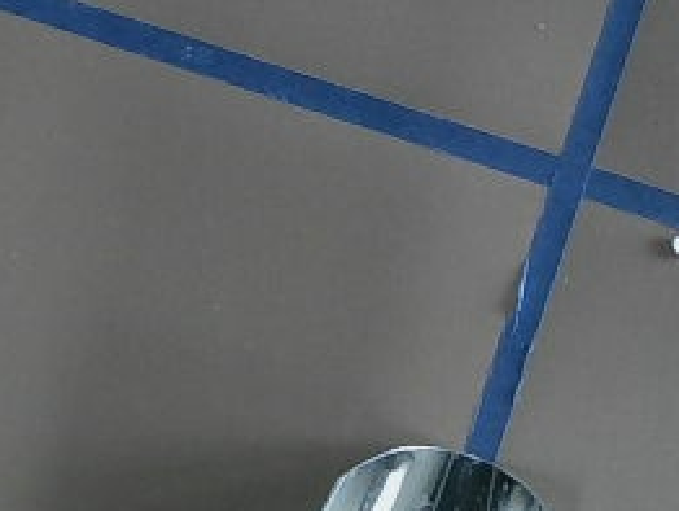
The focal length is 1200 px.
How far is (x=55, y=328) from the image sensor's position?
37.1cm

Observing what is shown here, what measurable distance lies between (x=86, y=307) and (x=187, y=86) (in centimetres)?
7.3

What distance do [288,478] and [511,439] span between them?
0.220ft

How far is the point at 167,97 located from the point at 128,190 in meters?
0.031

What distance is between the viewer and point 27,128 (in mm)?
374

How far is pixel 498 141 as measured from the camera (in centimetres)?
35.9

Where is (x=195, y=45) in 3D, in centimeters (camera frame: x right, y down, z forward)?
(-4.3, -6.4, 37.0)

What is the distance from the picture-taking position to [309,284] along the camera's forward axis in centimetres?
36.3

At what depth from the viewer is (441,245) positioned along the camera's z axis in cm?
35.9

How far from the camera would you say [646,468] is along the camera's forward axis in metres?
0.350

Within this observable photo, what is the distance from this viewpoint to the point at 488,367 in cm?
35.6

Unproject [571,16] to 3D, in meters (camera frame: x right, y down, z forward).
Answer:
(0.070, -0.073, 0.357)

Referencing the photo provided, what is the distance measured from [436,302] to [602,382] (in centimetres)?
5.5

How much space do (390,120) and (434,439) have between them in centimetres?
9.7

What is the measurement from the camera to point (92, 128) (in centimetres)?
37.2

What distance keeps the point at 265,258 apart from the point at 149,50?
73 millimetres

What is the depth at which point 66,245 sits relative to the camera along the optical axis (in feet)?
1.218

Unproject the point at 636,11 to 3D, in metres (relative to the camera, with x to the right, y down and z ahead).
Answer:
(0.090, -0.074, 0.356)
